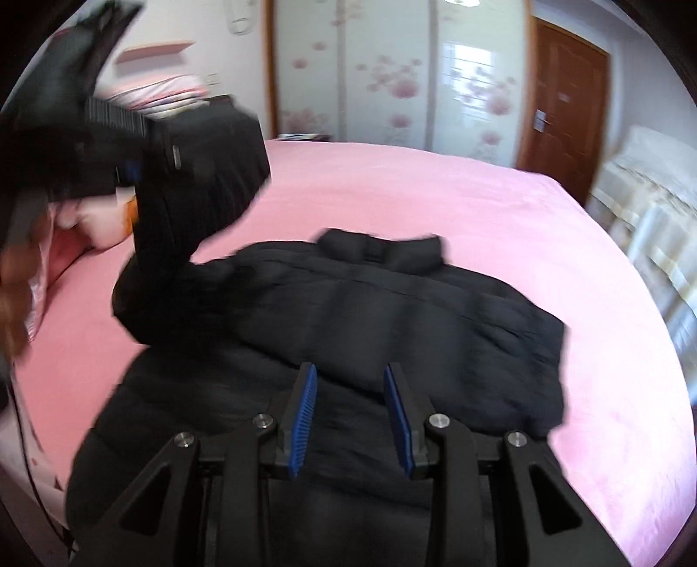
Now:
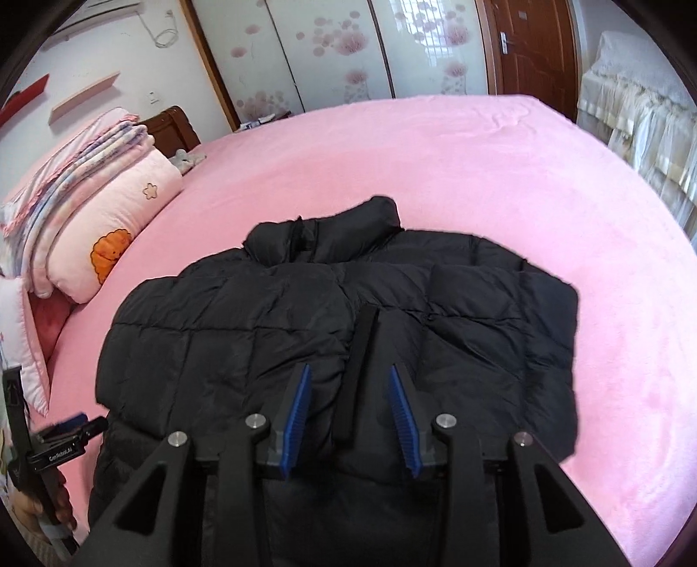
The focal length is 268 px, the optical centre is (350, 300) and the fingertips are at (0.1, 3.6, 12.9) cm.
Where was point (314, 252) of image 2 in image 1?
[382, 263]
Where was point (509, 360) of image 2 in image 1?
[524, 356]
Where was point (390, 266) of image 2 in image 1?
[444, 284]
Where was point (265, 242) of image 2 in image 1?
[340, 244]
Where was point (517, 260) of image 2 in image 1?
[528, 301]
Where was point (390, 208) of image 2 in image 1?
[444, 247]
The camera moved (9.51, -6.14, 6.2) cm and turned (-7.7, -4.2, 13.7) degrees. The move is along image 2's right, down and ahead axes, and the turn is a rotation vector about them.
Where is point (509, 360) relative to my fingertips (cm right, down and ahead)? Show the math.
Match in image 1: (524, 356)
Lens distortion: significant, but it mostly cancels in the depth
Without the rotation = (524, 356) rotated by (7.7, 4.2, -13.7) degrees = (556, 275)
Parallax in y = 275 − 360 = -85 px
Pixels from centre = 275 − 300 = -25 px
Depth = (focal length × move down − pixels from centre × move ahead) ÷ parallax = (268 × (-6.14) − (-25) × 6.2) ÷ (-85) = (-1645.52 − (-155)) ÷ (-85) = -1490.52 ÷ (-85) = 17.5 cm
Right of the camera ≈ 12.2 cm
Down from the camera ≈ 4.6 cm
Offset = (right, down, depth) − fingertips = (12.2, 4.6, 17.5) − (0.1, 3.6, 12.9) = (12.1, 1.0, 4.6) cm
If I closed now, would that point be between the fingertips? no
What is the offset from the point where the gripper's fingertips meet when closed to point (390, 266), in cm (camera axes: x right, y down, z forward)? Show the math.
Match in image 1: (444, 284)
Lens distortion: too large to triangulate
Depth ≈ 23.6 cm
Right of the camera = (x − centre x) × depth ÷ focal length = (390 − 350) × 23.6 ÷ 268 = 3.5 cm
Down from the camera = (y − centre y) × depth ÷ focal length = (266 − 300) × 23.6 ÷ 268 = -3.0 cm
Offset = (right, down, depth) − fingertips = (3.5, -3.0, 23.6) − (0.1, 3.6, 12.9) = (3.4, -6.6, 10.7) cm
If I closed now, would that point be between the fingertips? no
